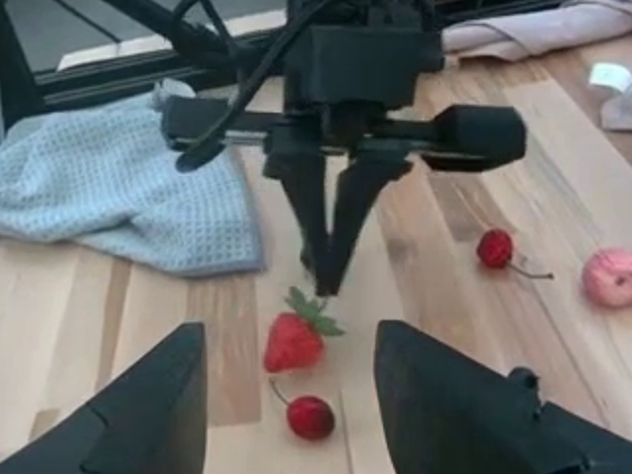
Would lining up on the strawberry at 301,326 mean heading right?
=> yes
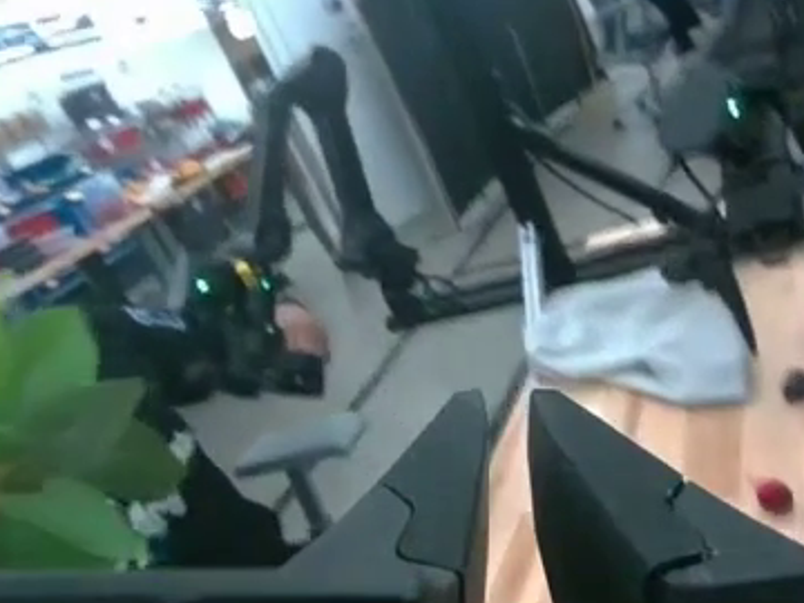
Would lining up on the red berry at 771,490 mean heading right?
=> yes
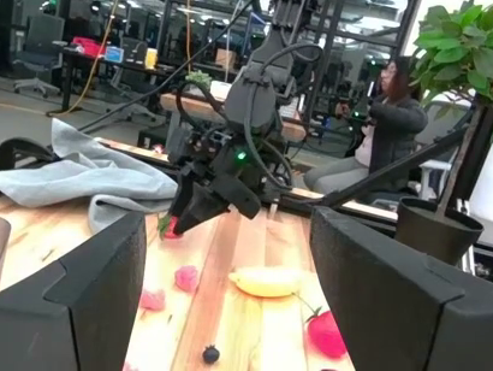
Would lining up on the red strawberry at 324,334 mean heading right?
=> yes
